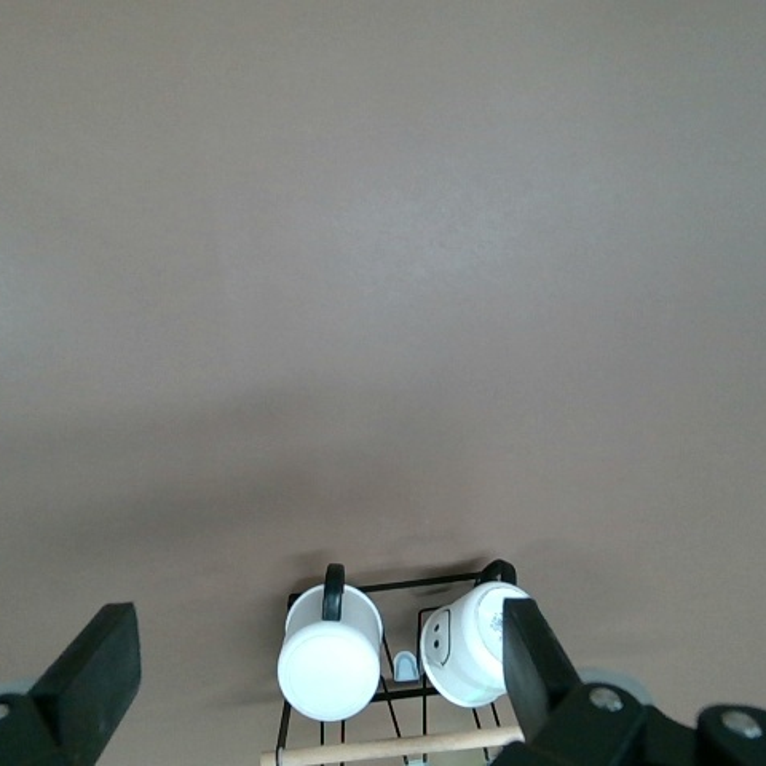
> For this image, determine the depth of the cup located at (329,663). Report lengths in centimeters. Round it.
51 centimeters
> Looking through the gripper camera, what's the vertical distance between the gripper's aim line and the cup located at (329,663), in centimeters? Round it.
21 centimeters down
